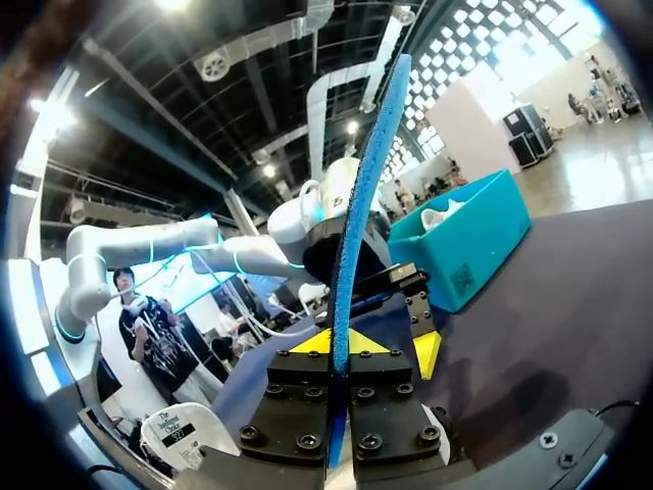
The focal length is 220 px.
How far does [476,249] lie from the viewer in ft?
1.01

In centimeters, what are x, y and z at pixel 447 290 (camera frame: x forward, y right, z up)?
(30.1, 16.5, -6.1)

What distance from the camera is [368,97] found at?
18.436 ft

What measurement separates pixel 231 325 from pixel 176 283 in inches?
95.44

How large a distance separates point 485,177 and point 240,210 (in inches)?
287.69

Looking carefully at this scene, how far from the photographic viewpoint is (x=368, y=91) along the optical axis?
529.4cm

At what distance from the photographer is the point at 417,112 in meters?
5.49

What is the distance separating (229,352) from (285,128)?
6.17m

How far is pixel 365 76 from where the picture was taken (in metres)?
4.52

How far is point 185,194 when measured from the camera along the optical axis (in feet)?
17.50

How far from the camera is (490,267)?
1.023 ft

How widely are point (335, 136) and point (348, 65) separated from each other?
10.228 ft

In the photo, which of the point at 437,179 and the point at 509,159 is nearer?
the point at 509,159

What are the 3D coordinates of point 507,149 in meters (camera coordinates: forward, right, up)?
(3.541, 3.973, 2.421)

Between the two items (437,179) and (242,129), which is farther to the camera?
(437,179)

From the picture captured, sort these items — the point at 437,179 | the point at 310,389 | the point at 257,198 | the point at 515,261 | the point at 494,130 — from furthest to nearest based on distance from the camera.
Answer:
the point at 257,198
the point at 437,179
the point at 494,130
the point at 515,261
the point at 310,389

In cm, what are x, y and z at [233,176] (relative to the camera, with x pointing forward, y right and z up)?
(635.6, -367.1, 255.5)

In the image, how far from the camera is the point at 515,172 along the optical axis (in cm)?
362.8

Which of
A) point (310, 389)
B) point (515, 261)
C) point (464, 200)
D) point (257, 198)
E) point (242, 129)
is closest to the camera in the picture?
point (310, 389)

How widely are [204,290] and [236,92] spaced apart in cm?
465.0

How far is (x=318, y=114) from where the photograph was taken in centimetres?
544.3

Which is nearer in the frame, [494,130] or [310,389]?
[310,389]

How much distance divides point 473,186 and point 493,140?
17.575ft
